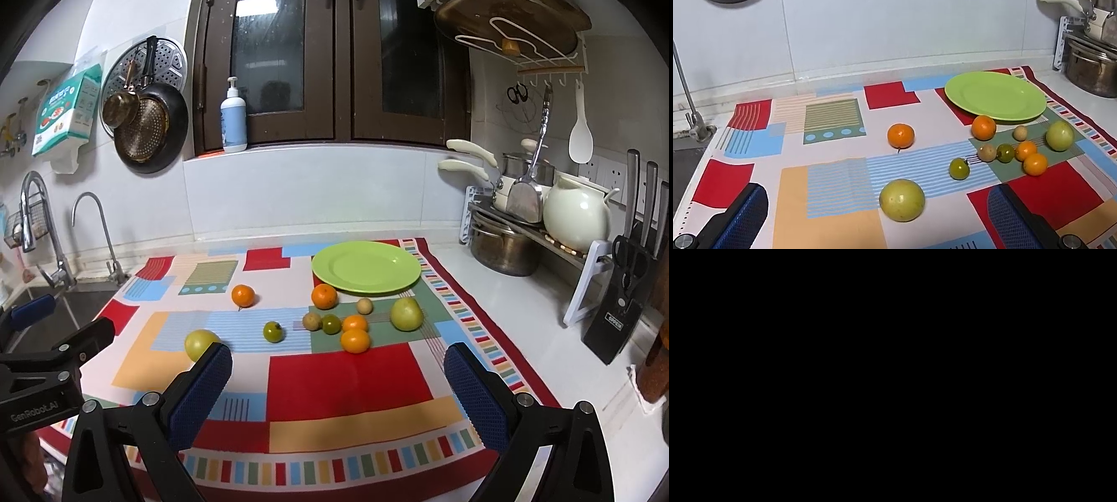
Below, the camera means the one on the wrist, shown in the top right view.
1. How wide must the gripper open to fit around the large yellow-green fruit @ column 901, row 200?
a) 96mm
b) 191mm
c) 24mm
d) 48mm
d) 48mm
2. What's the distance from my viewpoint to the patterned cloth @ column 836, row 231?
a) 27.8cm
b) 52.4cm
a) 27.8cm
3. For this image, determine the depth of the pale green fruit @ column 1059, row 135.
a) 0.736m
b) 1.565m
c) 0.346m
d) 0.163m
c) 0.346m
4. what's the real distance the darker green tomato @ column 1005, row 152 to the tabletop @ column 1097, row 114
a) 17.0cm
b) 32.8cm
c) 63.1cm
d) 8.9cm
b) 32.8cm
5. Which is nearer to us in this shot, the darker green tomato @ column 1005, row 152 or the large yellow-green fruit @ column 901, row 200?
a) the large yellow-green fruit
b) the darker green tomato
a) the large yellow-green fruit
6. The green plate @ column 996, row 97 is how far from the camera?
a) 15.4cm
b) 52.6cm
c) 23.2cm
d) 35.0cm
b) 52.6cm
